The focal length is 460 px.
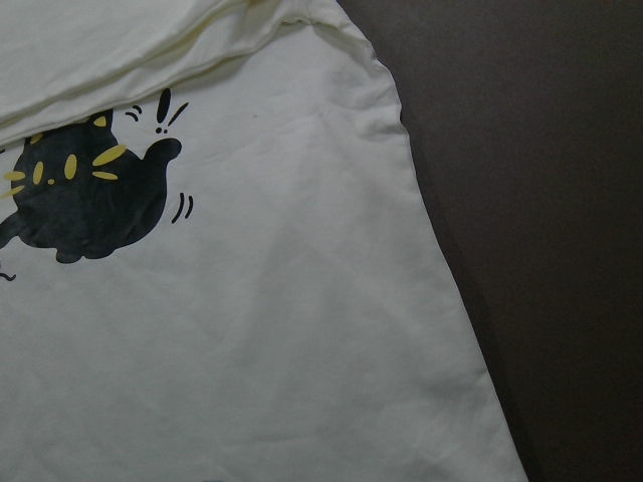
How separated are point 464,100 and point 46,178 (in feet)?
1.00

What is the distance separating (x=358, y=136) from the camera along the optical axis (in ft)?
0.94

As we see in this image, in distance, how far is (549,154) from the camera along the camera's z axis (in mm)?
258

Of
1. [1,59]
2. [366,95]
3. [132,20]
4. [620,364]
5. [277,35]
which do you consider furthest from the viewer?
[1,59]

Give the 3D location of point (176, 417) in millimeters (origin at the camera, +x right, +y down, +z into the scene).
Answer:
(-87, 105, 274)

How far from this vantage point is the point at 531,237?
250 mm

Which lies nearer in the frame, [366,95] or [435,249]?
[435,249]

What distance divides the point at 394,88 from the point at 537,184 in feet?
0.34

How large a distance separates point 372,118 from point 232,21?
0.14m

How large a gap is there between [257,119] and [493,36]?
0.16m

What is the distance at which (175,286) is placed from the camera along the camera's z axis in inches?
11.68

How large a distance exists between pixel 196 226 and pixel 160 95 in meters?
0.11

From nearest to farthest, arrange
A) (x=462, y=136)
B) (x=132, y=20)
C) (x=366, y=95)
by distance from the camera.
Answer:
(x=462, y=136) < (x=366, y=95) < (x=132, y=20)

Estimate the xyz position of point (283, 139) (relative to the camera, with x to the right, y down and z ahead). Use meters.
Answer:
(-0.025, -0.065, 0.302)

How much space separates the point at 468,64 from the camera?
0.28 meters

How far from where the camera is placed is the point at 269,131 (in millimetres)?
307

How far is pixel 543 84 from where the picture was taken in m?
0.27

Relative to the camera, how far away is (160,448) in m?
0.27

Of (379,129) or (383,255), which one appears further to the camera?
(379,129)

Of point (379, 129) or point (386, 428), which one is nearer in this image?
point (386, 428)

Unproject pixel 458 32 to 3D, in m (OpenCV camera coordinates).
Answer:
(0.085, -0.130, 0.292)

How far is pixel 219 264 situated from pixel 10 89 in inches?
10.03

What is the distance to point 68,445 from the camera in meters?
0.29
